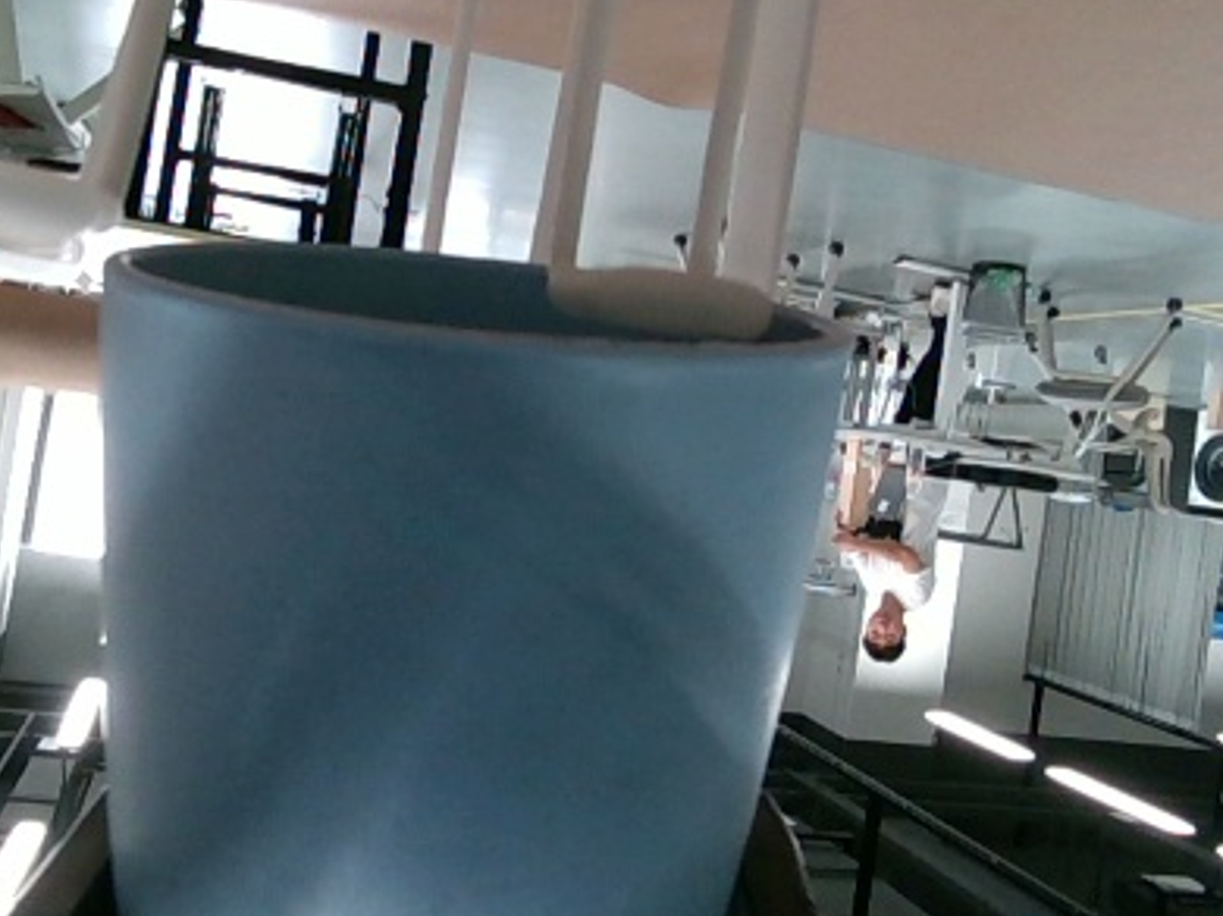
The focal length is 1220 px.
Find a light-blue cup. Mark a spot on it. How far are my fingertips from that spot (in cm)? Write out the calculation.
Where the fingertips would meet: pixel (438, 834), depth ≈ 16.4 cm
Light-blue cup: pixel (459, 547), depth ≈ 9.0 cm
Forward = object depth − fingertip depth = 9.0 − 16.4 = -7.4 cm
Right of the fingertips ≈ 0.6 cm
Down from the fingertips ≈ -5.0 cm
Straight-line distance = √(forward² + right² + down²) = √((-7.4)² + 0.6² + (-5.0)²) = 9.0 cm
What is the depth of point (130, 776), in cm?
11.0
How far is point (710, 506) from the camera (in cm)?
9.5
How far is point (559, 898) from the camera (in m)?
0.10
